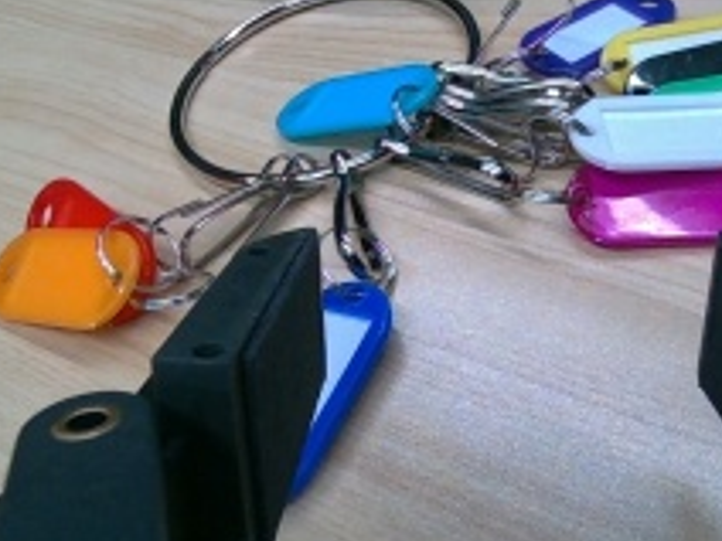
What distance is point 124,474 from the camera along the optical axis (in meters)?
0.064

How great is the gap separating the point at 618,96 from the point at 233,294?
0.381ft

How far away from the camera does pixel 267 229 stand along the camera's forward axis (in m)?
0.173

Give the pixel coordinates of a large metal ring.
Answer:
(321, 73)

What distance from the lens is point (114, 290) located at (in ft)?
0.503

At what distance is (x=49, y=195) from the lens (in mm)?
180

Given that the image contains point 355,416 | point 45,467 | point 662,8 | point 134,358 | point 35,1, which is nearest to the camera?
point 45,467

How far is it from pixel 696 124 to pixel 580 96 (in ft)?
0.086

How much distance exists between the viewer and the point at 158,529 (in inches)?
2.28

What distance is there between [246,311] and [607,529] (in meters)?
0.069

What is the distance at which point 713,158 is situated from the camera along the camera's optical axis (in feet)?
0.455

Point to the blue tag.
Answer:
[338,362]

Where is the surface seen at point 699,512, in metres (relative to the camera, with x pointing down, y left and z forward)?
(0.038, -0.053, 0.109)

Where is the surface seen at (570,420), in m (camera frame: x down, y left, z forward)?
(0.026, -0.036, 0.125)

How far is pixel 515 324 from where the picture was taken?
5.49 inches

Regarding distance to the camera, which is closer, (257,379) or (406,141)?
(257,379)

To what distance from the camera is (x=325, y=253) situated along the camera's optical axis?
0.533ft

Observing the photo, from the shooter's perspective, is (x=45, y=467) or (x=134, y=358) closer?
(x=45, y=467)

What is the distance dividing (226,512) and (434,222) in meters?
0.097
